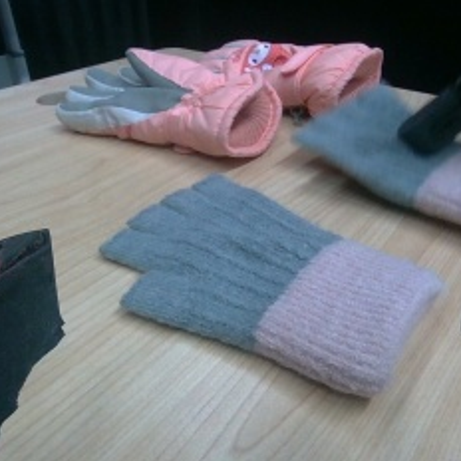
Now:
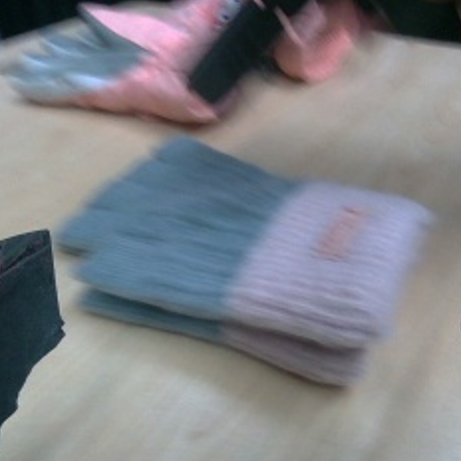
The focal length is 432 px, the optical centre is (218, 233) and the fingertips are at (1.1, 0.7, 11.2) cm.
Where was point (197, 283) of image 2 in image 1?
[228, 316]
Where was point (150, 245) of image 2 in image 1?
[184, 271]
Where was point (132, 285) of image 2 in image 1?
[168, 306]
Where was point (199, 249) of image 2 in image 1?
[232, 284]
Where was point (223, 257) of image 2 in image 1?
[254, 295]
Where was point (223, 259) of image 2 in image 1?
[254, 297]
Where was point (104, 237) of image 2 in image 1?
[142, 257]
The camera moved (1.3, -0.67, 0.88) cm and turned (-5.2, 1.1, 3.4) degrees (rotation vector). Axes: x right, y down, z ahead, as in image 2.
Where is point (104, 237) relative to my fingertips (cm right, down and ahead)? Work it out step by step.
Match in image 1: (142, 257)
Lens distortion: small
Corrected for the turn = (142, 257) rotated by (5.2, -1.1, -3.4) degrees = (134, 223)
Shift in x = 134 − 104 = 30 px
Pixels from centre = 134 − 218 = -84 px
Depth = (focal length × move right − pixels from centre × move ahead) / shift = (432 × 1.3 − (-84) × 0.88) / 30 = (561.6 − (-73.92)) / 30 = 635.52 / 30 = 21.2 cm
Right of the camera = (x − centre x) × depth / focal length = (104 − 218) × 21.2 / 432 = -5.6 cm
Down from the camera = (y − centre y) × depth / focal length = (237 − 233) × 21.2 / 432 = 0.2 cm
From the fingertips = (right, down, depth) − fingertips = (-5.6, 0.2, 21.2) − (1.1, 0.7, 11.2) = (-6.7, -0.5, 10.0) cm
Would closing now pinch that exact spot? no
